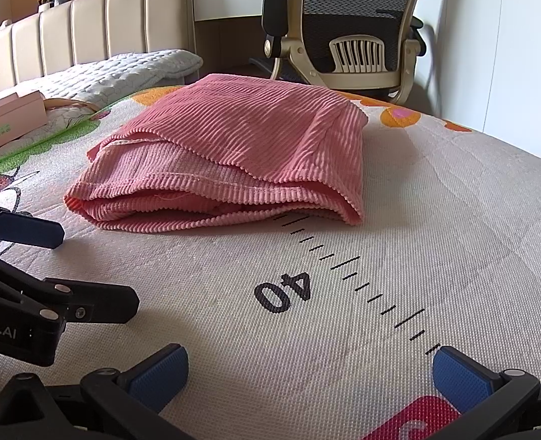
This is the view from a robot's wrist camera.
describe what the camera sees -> A folded pinkish-red ribbed cloth lies on a light printed mat with scale marks, with black and blue gripper parts at the edges and a chair behind.
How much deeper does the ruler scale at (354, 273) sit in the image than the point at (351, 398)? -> Around 0.063 m.
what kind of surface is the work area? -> A light mat with printed markings
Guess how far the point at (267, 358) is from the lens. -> Around 0.155 m.
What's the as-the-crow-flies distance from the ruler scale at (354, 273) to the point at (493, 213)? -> Around 0.123 m.
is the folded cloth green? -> No, it's pinkish red.
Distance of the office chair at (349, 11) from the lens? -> Around 1.026 m.
